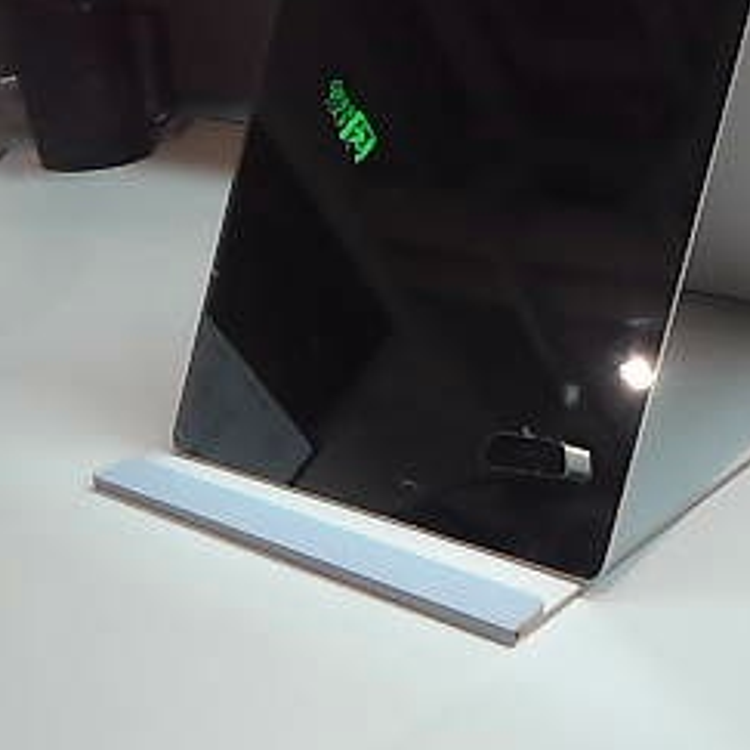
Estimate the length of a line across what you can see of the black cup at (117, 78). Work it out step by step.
Real size ≈ 9.0 cm
Opposite edges: (24, 85), (169, 75)
Size in the image = √((169 - 24)² + (85 - 75)²) = 145 px
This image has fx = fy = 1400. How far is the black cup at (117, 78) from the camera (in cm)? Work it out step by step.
Distance = focal length · real size / size in the image = 1400 · 9.0 / 145 = 86.9 cm
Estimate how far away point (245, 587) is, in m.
0.444
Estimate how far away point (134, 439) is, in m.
0.545
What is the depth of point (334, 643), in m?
0.413
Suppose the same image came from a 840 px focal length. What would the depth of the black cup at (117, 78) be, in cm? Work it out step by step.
Distance = focal length · real size / size in the image = 840 · 9.0 / 145 = 52.1 cm
